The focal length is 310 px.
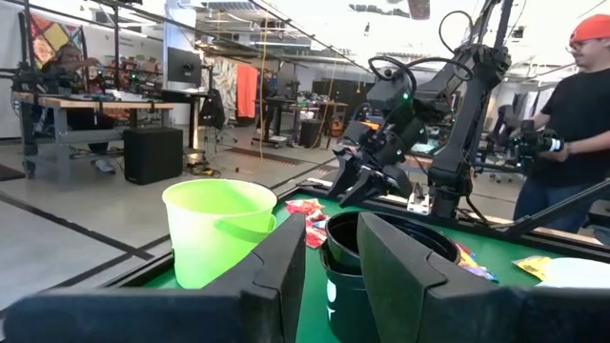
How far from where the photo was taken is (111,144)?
11.929 feet

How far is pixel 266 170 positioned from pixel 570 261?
3.702 meters

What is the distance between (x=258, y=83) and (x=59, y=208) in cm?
325.4

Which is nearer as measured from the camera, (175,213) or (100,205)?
(175,213)

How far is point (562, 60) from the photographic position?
167.56 inches

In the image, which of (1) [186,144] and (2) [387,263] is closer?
(2) [387,263]

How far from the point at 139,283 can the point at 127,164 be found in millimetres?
3216

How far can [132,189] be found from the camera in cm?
301.3

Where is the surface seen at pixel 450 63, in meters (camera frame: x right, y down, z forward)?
(0.286, -0.223, 0.613)

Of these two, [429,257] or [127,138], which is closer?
[429,257]

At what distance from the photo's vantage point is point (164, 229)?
7.567 feet

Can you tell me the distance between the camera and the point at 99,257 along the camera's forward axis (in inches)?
72.99

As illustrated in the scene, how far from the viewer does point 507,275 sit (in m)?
0.511

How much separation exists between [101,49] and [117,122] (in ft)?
3.485

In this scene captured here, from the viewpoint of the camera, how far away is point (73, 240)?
6.579 ft

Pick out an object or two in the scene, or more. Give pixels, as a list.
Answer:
- person (577, 125)

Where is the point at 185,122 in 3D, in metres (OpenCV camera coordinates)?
(-1.516, -0.654, 3.835)

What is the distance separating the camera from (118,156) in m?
3.564
